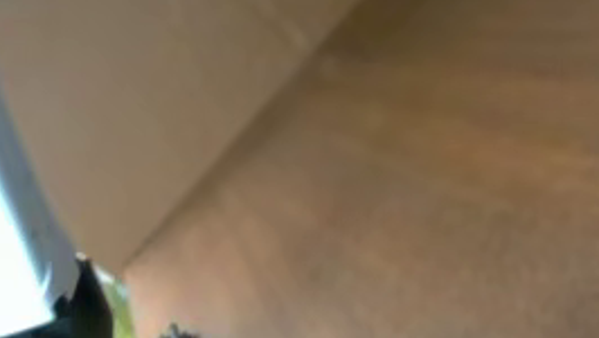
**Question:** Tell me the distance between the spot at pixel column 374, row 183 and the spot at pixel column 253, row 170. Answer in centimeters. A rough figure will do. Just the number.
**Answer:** 29

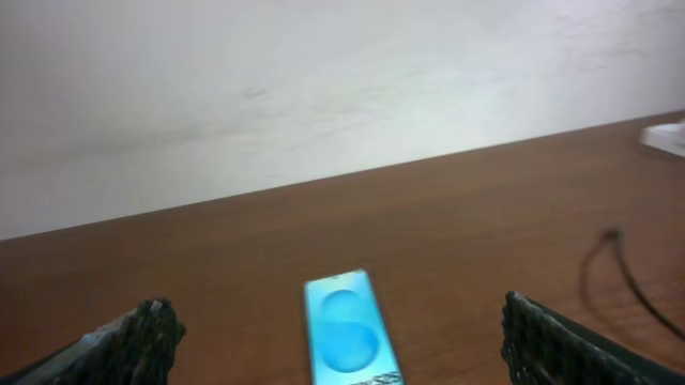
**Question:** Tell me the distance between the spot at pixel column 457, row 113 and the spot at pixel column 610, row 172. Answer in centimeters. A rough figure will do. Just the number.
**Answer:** 25

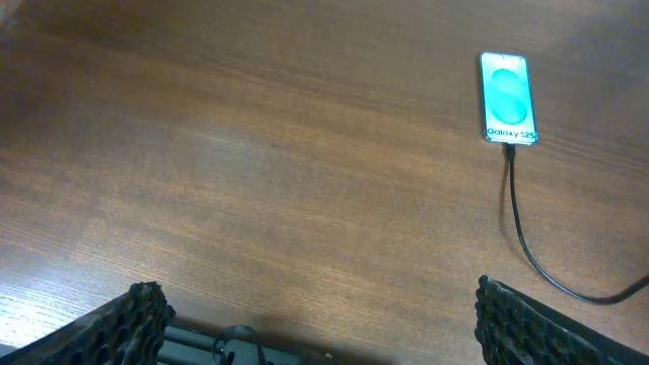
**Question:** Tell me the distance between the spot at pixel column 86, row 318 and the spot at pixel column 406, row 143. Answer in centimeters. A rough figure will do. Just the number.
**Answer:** 41

